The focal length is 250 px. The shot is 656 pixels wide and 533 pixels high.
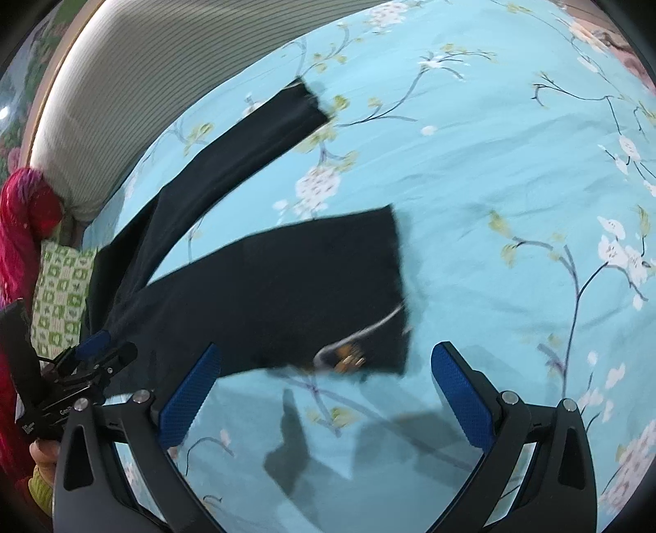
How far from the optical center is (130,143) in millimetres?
375

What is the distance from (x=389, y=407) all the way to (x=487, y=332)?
0.075 m

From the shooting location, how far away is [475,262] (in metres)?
0.134

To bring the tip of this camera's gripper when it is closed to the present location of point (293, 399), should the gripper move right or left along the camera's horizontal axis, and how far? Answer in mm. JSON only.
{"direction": "left", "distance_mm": 25}

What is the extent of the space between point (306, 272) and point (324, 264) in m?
0.014

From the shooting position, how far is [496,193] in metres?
0.137

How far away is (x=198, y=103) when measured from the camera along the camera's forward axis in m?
0.344

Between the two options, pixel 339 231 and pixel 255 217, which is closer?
pixel 339 231

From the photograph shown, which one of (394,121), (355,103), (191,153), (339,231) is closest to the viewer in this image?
(339,231)

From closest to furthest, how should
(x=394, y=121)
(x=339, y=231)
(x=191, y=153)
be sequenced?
(x=339, y=231) → (x=394, y=121) → (x=191, y=153)

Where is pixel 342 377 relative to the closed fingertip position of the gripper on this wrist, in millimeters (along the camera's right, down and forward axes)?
(10, 36, 31)

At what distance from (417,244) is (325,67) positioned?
30.6cm

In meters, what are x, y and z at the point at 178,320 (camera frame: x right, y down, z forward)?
(-0.155, 0.053, 0.230)

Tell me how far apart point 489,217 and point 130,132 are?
0.617 m

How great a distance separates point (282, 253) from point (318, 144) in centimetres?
12.8

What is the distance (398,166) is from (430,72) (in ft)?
0.453

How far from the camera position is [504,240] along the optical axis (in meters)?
0.128

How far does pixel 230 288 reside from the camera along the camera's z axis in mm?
206

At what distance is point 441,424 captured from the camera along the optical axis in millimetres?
117

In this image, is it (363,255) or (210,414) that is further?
(210,414)

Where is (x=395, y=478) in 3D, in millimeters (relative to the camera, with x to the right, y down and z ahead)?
(45, 134, 117)

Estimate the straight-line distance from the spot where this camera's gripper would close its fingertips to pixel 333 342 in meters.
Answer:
0.014

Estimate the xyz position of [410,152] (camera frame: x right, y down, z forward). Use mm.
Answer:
(69, -96, 180)

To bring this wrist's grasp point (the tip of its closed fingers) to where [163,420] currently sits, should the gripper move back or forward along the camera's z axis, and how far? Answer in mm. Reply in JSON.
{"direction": "back", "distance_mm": 71}

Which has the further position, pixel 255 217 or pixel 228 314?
pixel 255 217

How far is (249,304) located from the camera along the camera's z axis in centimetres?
19.1

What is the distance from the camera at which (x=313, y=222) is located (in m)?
0.184
